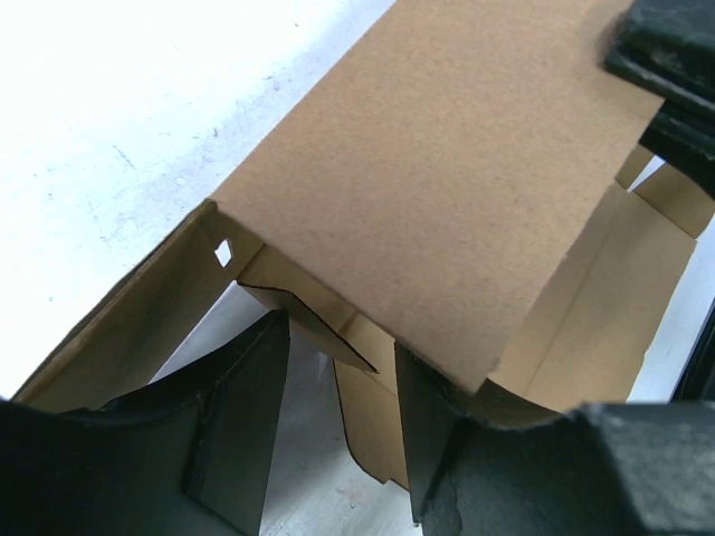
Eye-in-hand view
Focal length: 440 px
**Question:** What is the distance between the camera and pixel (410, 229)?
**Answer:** The estimated depth of pixel (410, 229) from the camera is 2.6in.

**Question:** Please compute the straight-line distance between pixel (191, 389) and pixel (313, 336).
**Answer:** The distance of pixel (191, 389) from pixel (313, 336) is about 3.2in.

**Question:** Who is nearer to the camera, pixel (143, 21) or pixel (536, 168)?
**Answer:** The nearer to the camera, of pixel (143, 21) and pixel (536, 168), is pixel (536, 168).

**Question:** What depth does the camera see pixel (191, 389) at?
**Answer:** Relative to the camera, pixel (191, 389) sits at a depth of 3.2in.

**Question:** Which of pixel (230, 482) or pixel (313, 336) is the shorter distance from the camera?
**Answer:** Out of pixel (230, 482) and pixel (313, 336), closest to the camera is pixel (230, 482).

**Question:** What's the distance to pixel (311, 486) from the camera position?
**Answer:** The camera is separated from pixel (311, 486) by 6.5in.

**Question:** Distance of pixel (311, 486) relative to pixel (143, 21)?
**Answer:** Pixel (143, 21) and pixel (311, 486) sit about 7.7in from each other.

